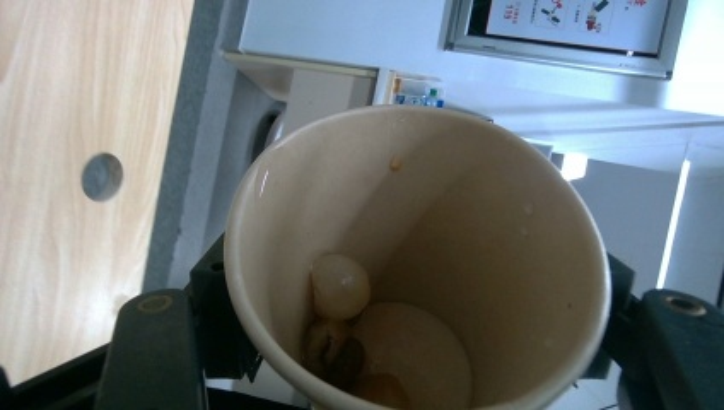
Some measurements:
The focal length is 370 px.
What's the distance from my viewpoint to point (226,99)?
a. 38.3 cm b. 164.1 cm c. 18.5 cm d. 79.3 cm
b. 164.1 cm
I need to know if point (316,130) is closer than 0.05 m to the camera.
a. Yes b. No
b. No
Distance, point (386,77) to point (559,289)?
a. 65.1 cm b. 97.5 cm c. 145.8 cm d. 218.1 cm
c. 145.8 cm
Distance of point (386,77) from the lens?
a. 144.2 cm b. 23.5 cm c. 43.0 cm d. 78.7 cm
a. 144.2 cm
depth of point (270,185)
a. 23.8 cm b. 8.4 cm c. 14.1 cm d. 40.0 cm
b. 8.4 cm
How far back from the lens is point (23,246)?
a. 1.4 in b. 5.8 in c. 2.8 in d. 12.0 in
d. 12.0 in
